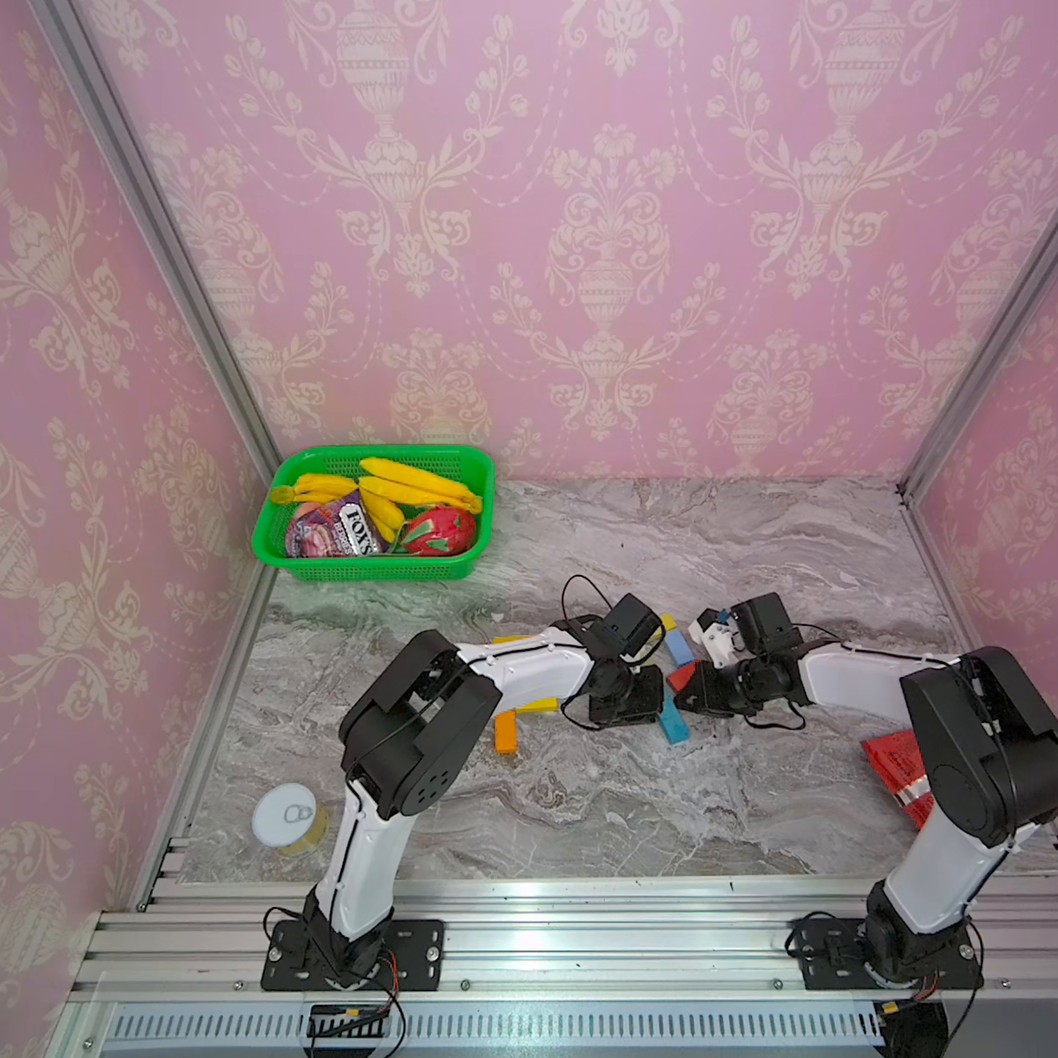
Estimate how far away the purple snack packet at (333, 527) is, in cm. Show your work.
Endpoints: (289, 533), (377, 521)
Physical span ≈ 13.9 cm
Span in the image = sqrt((377 - 289)^2 + (533 - 521)^2) = 89 px
Focal length ≈ 660 px
Depth = focal length * physical span / span in the image = 660 * 13.9 / 89 = 103.1 cm
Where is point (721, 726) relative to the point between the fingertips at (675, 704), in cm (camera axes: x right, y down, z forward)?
6.3, 2.8, -1.5
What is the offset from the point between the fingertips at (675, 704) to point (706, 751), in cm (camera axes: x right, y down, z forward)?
3.6, 5.7, -3.8
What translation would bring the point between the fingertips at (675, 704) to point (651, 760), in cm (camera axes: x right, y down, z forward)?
-4.1, 6.6, -4.9
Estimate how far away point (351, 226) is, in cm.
88.9
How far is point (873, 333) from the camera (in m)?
1.01
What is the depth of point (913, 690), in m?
0.52
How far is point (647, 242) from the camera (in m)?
0.90
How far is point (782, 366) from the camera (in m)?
1.06
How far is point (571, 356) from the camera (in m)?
1.04
